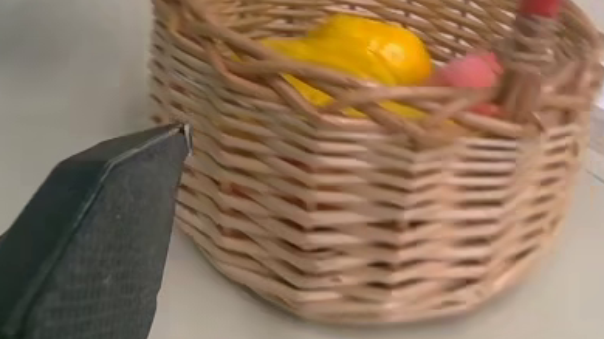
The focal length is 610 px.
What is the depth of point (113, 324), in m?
0.070
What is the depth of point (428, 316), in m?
0.229
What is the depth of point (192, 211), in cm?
24.2
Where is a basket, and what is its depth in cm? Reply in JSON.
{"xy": [372, 215], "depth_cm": 20.4}
